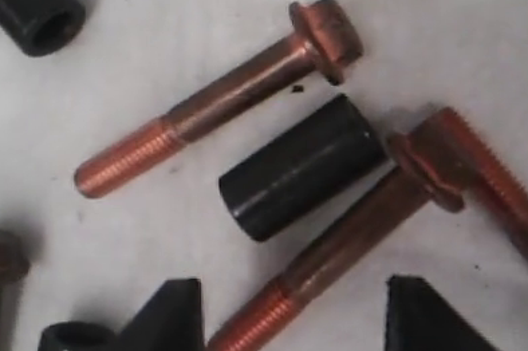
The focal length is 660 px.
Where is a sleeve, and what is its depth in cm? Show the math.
Pixel: (302, 166)
Opposite edges: (232, 214), (369, 123)
Apparent size = sqrt((369 - 232)^2 + (214 - 123)^2) = 164 px
Actual size: about 3.6 cm
Depth = focal length * actual size / apparent size = 660 * 3.6 / 164 = 14.5 cm
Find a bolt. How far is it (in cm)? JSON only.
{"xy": [333, 257], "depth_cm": 14.3}
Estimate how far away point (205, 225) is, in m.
0.16
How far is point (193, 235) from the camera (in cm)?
16.3
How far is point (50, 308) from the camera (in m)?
0.17
